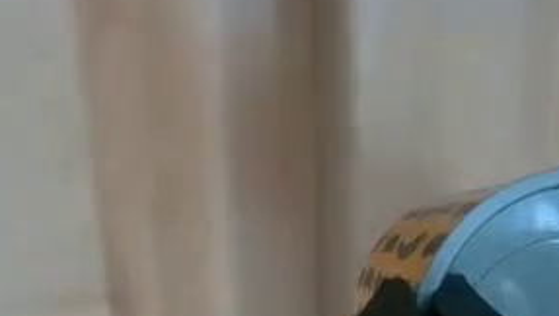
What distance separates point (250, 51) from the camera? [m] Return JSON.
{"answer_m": 0.219}
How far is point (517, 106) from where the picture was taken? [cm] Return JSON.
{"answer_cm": 18.8}
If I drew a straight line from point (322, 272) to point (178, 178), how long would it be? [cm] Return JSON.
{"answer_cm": 6.6}
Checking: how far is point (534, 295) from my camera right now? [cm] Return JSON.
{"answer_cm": 11.5}
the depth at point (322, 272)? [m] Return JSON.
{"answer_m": 0.242}
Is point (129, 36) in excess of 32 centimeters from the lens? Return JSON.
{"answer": false}
